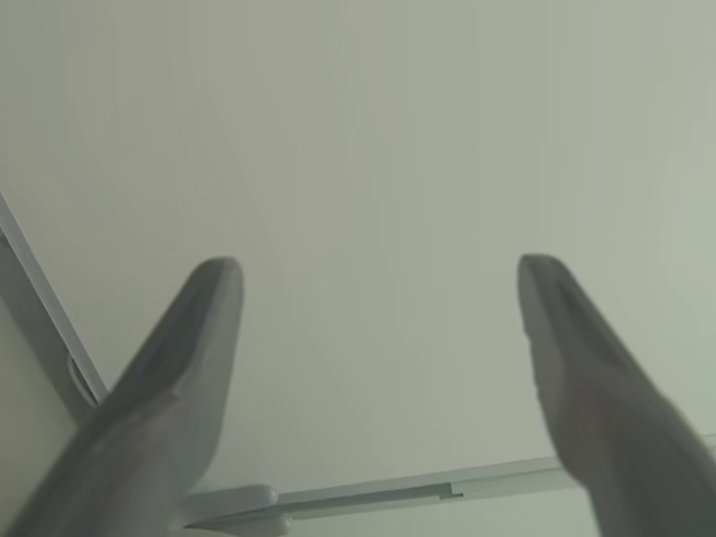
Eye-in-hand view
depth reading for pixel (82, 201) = 0.751 meters.
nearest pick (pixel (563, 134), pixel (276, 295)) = Pixel (563, 134).
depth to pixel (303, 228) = 0.763 meters.
